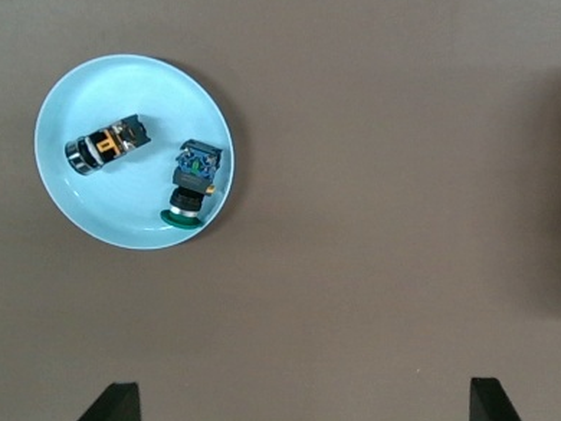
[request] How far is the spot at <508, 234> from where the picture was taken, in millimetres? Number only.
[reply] 527
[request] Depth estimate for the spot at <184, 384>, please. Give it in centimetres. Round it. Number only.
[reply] 62
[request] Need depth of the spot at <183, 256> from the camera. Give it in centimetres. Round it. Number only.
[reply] 58
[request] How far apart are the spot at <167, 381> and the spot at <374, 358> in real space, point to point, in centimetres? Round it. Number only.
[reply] 22
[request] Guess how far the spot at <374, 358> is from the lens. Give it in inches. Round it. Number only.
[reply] 23
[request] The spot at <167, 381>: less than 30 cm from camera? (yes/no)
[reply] no
